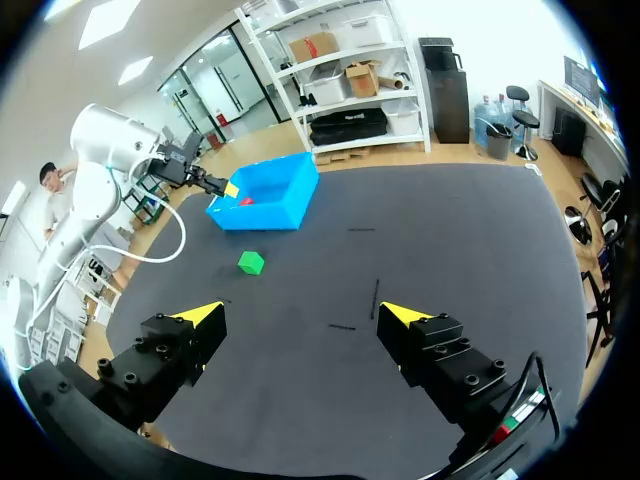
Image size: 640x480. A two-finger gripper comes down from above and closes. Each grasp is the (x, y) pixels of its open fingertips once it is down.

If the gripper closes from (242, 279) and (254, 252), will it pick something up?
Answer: Yes

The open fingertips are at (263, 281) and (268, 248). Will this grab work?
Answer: No

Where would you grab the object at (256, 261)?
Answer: [[244, 282], [260, 249]]

